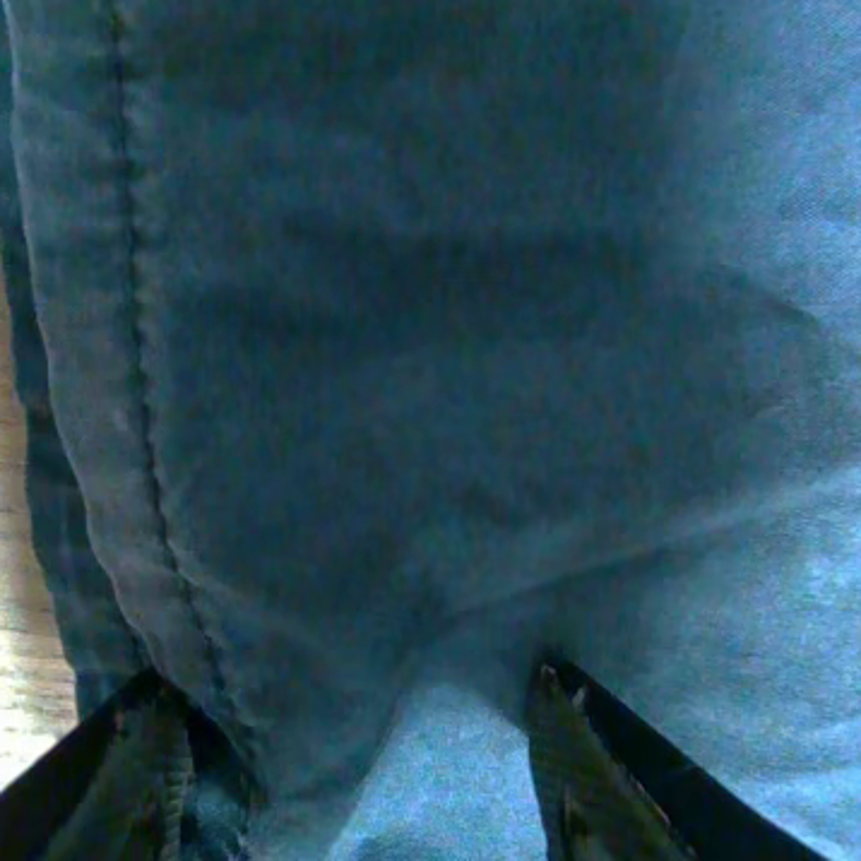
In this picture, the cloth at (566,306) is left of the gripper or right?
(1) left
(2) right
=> (2)
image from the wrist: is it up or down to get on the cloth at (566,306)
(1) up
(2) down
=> (1)
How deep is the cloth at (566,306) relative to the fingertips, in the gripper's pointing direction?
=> 0.8 inches
